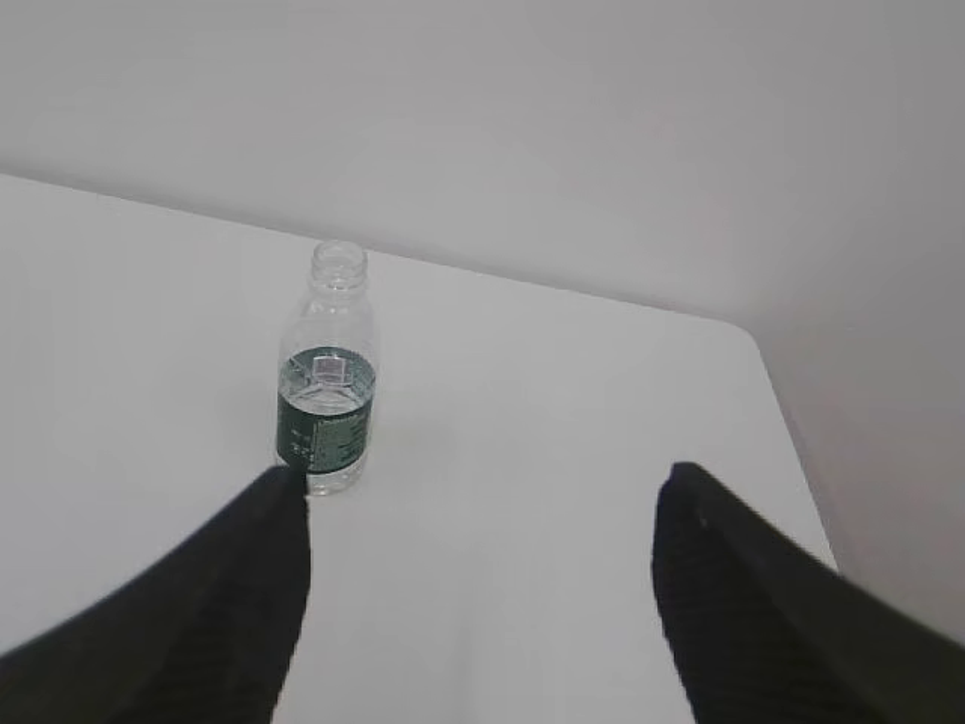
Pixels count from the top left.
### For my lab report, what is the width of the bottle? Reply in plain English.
55 millimeters, roughly.

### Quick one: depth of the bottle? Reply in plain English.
It's roughly 415 millimeters from the lens.

